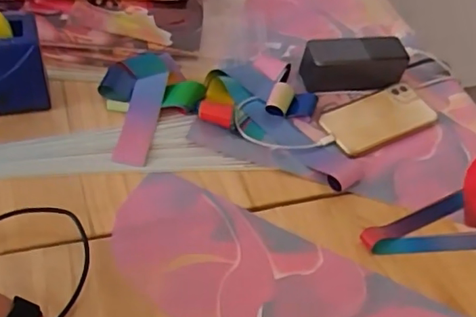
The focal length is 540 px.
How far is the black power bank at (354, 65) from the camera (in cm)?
74.0
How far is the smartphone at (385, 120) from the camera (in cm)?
70.3
